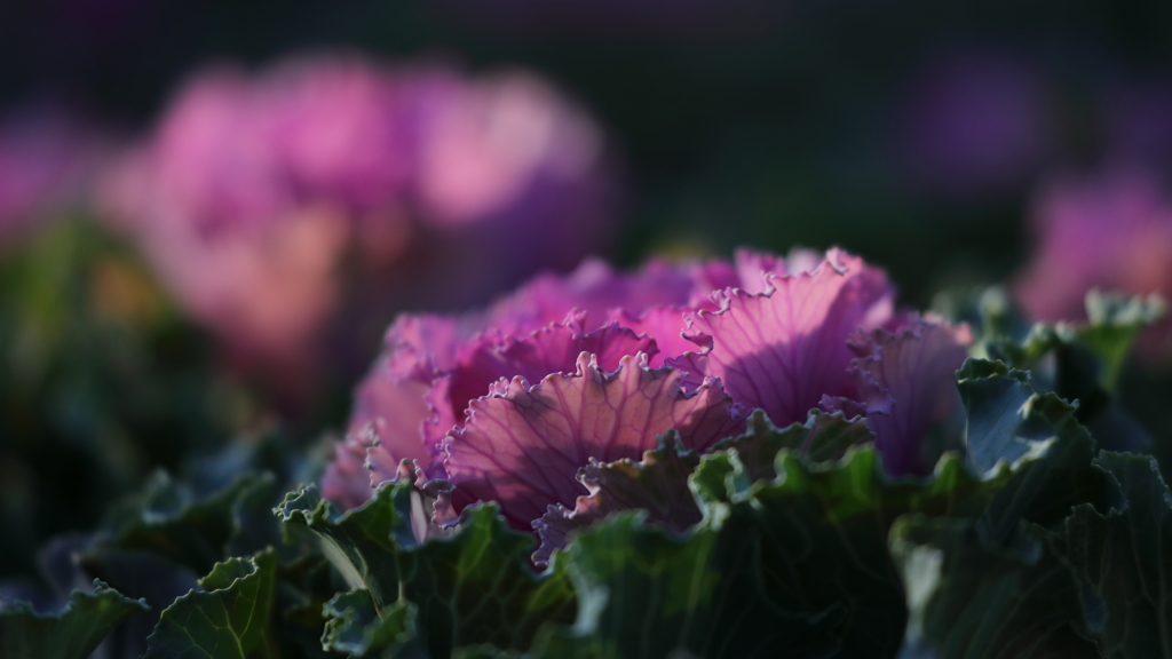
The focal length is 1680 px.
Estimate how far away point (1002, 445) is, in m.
0.355
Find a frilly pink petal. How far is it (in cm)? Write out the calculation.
Location: (576, 431)
Endpoints: (449, 469), (721, 389)
Size in the image = sqrt((721 - 449)**2 + (469 - 389)**2) = 284 px
Real size ~ 6.0 cm
Depth = focal length * real size / size in the image = 1680 * 6.0 / 284 = 35.5 cm
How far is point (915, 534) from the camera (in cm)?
32.2
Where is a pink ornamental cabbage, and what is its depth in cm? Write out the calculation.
Location: (627, 386)
Endpoints: (350, 423), (965, 330)
Size in the image = sqrt((965 - 350)**2 + (423 - 330)**2) = 622 px
Real size ~ 13.7 cm
Depth = focal length * real size / size in the image = 1680 * 13.7 / 622 = 37.0 cm
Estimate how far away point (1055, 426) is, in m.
0.354
